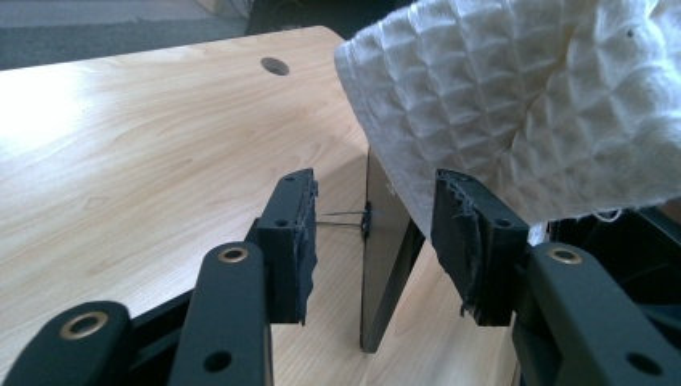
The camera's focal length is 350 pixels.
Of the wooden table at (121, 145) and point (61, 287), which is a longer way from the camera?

the wooden table at (121, 145)

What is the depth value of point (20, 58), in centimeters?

118.1 centimeters

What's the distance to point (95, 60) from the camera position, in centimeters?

41.6 centimeters

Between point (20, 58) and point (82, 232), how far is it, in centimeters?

134.5 centimeters

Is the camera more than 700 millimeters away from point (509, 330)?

no

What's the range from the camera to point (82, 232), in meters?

0.286 meters

